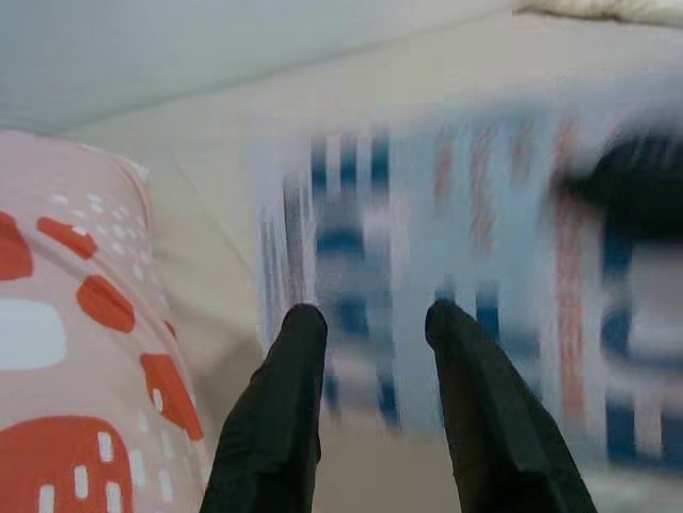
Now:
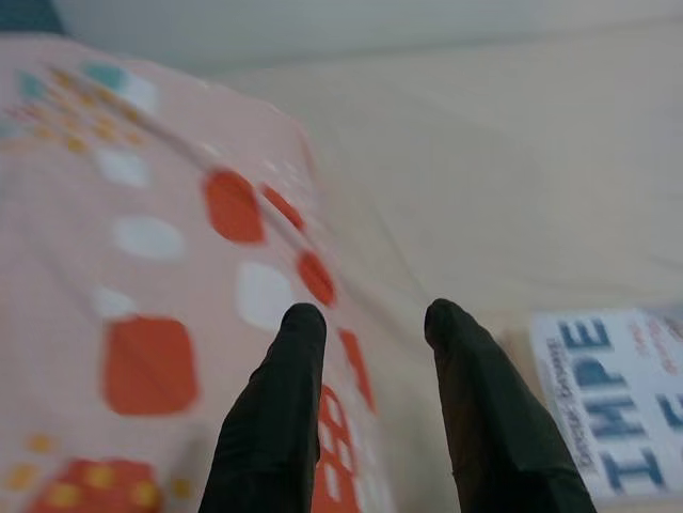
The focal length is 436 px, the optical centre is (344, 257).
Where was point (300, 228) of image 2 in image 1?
[90, 254]
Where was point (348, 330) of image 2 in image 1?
[156, 353]
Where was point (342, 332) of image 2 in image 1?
[143, 356]
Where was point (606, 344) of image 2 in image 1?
hidden
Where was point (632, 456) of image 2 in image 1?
hidden
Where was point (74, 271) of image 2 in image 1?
out of view
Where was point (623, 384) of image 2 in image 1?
hidden
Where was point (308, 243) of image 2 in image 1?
[97, 267]
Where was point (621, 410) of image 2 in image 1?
hidden
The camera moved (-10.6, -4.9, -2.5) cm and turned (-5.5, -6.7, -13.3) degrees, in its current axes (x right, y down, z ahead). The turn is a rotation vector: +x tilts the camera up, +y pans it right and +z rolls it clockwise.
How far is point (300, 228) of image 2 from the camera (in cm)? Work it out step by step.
Match in image 1: (90, 254)
Lens distortion: small
Corrected for the turn = (90, 254) rotated by (5.5, 6.7, 13.3) degrees = (163, 164)
Parallax in x = 163 - 300 = -137 px
Pixels from centre = 163 - 344 = -181 px
Depth = (focal length * move right - pixels from centre * move ahead) / parallax = (436 * (-10.6) - (-181) * (-2.5)) / (-137) = (-4621.6 - 452.5) / (-137) = -5074.1 / (-137) = 37.0 cm
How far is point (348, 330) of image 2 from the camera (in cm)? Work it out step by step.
Match in image 1: (156, 353)
Lens distortion: small
Corrected for the turn = (156, 353) rotated by (5.5, 6.7, 13.3) degrees = (204, 270)
Parallax in x = 204 - 348 = -144 px
Pixels from centre = 204 - 344 = -140 px
Depth = (focal length * move right - pixels from centre * move ahead) / parallax = (436 * (-10.6) - (-140) * (-2.5)) / (-144) = (-4621.6 - 350) / (-144) = -4971.6 / (-144) = 34.5 cm
